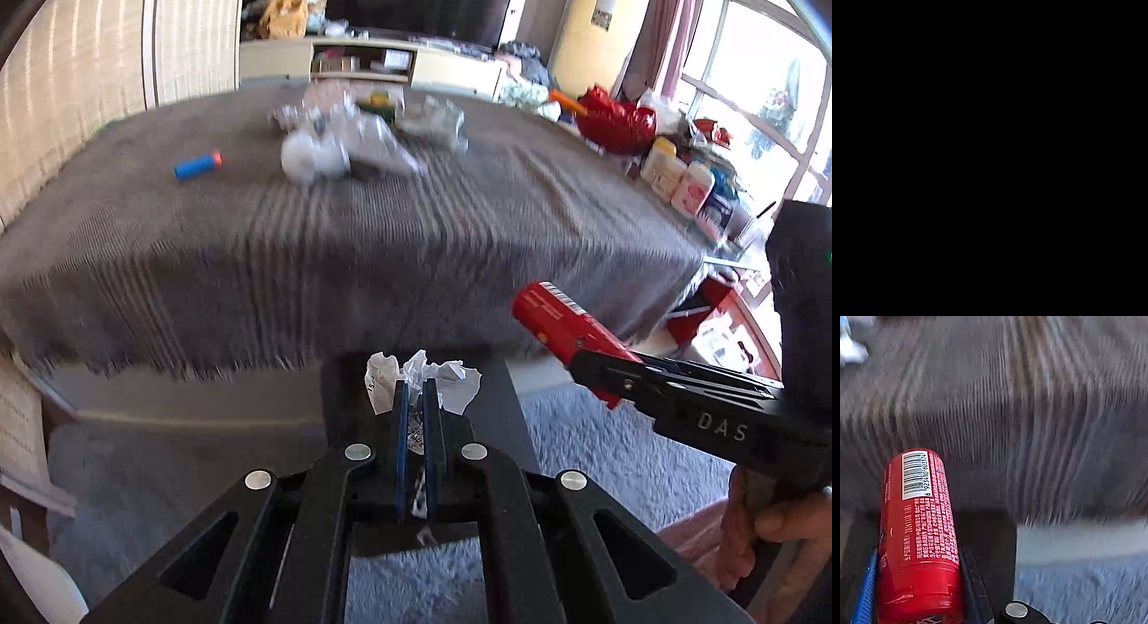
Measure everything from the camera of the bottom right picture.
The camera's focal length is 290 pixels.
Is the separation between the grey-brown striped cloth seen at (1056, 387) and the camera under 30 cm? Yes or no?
yes

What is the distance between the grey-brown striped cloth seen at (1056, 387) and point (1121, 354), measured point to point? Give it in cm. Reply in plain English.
Somewhere around 6.6 cm.

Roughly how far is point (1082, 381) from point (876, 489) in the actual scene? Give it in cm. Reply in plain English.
About 19.4 cm.

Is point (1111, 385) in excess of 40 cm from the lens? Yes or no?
no

